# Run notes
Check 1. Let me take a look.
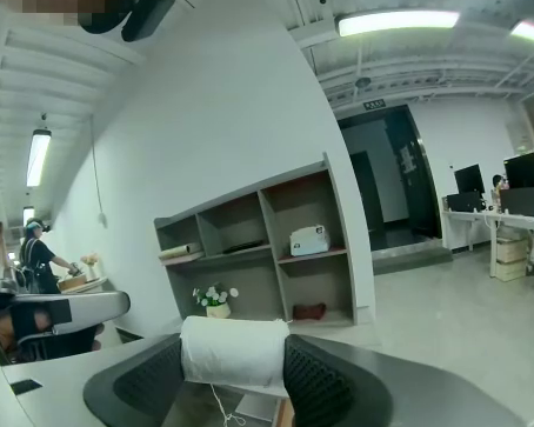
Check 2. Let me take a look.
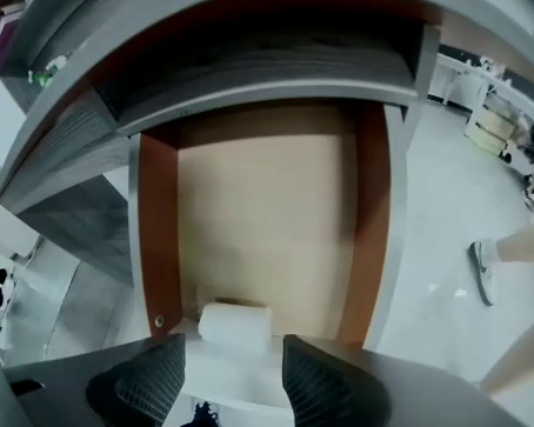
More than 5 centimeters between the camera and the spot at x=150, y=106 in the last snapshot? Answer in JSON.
{"answer": true}
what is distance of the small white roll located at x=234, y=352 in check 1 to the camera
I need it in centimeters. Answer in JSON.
{"answer_cm": 7.2}
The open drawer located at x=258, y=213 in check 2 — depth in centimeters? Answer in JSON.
{"answer_cm": 14.8}
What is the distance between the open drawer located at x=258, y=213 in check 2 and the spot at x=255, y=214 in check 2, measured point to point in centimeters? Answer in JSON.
{"answer_cm": 0.2}
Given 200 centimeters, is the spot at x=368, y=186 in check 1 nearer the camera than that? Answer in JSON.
{"answer": false}
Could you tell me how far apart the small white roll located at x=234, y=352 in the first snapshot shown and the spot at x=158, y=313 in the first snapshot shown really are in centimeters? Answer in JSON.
{"answer_cm": 134.3}
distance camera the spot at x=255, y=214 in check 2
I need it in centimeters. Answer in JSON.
{"answer_cm": 14.8}
